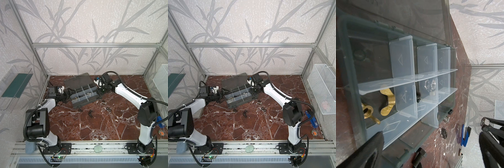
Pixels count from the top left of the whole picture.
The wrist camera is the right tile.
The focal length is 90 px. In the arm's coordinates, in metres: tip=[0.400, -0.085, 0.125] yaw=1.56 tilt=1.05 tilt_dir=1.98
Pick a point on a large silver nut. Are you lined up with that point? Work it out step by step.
Large silver nut: pixel (484, 122)
Going straight down, the gripper lands at: (372, 113)
Error right in the picture: about 0.202 m
Error up in the picture: about -0.064 m
Picture right, in the arm's axes = (cos(yaw), sin(yaw)) = (cos(1.56), sin(1.56)) = (0.011, 1.000)
Picture up, in the arm's axes = (-sin(yaw), cos(yaw)) = (-1.000, 0.011)
Move = error right * picture right + error up * picture up = 0.202 * (0.011, 1.000) + (-0.064) * (-1.000, 0.011) = (0.066, 0.201) m
Goal = tip + move = (0.400, -0.085) + (0.066, 0.201) = (0.466, 0.116) m
Distance to move = sqrt(0.066^2 + 0.201^2) = 0.212 m
Lined up (within 0.02 m)? 0.212 >= 0.02, so no
